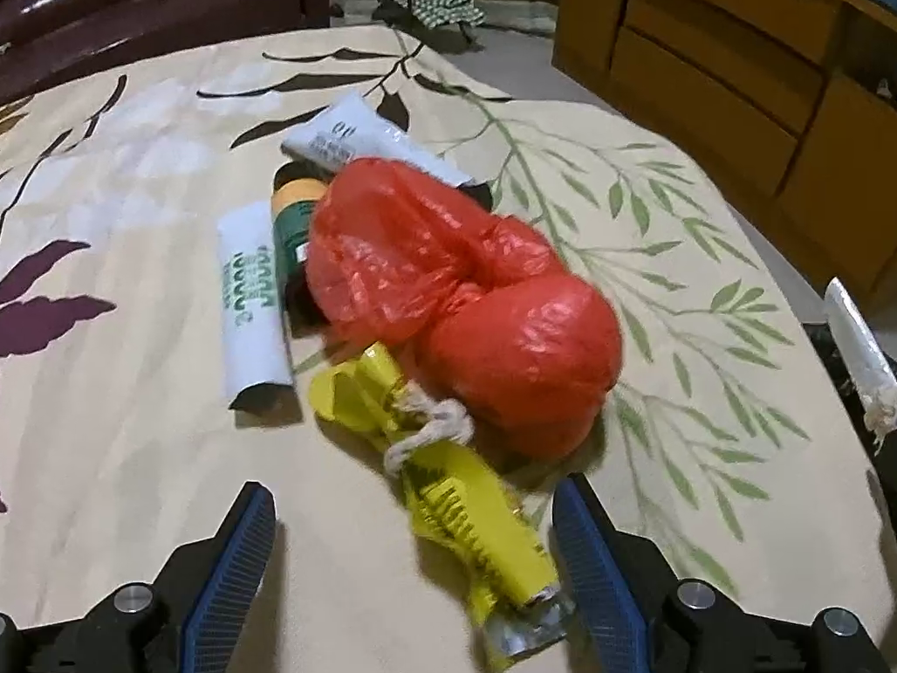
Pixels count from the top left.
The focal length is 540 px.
**Question:** If the red plastic bag at <412, 264> had to go to where the yellow wrapper at <460, 504> is, what would the move be in the camera's left/right, up/down and forward/back directions?
**Answer:** Right: 0.01 m, down: 0.06 m, back: 0.03 m

**Question:** Compared with the white packet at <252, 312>, is the yellow wrapper further right or left in the photo?
**Answer:** Right

**Question:** Is a gripper opening of 0.1 m too small to fit around the red plastic bag at <412, 264>? Reply YES or NO.
**Answer:** NO

